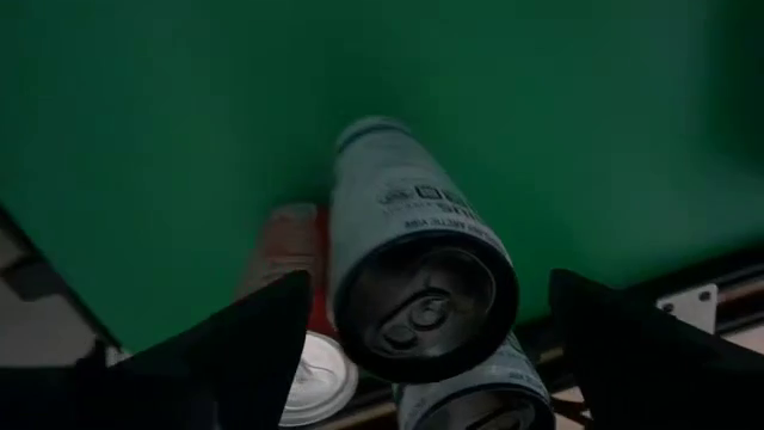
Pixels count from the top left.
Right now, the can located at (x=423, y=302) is 6 millimeters from the gripper tips.
